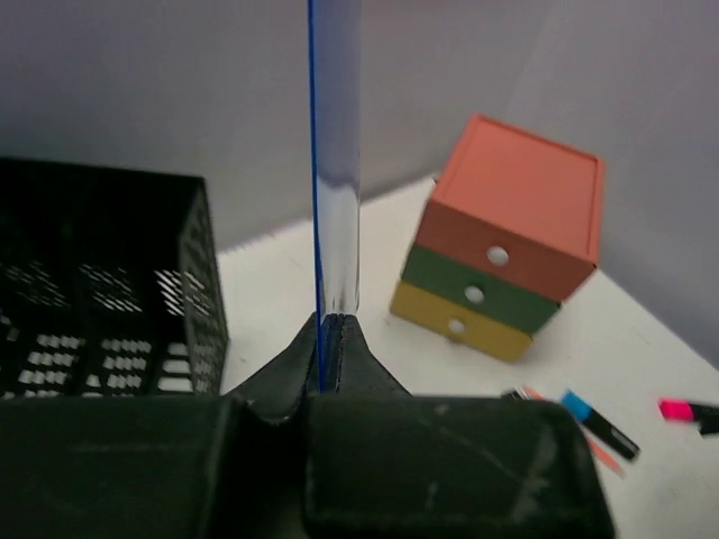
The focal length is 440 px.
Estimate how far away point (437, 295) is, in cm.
57.5
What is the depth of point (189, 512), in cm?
3.2
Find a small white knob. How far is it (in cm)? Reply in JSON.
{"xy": [498, 255], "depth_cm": 48.4}
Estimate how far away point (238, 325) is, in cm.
59.9
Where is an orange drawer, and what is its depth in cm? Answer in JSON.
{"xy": [512, 210], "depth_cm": 48.0}
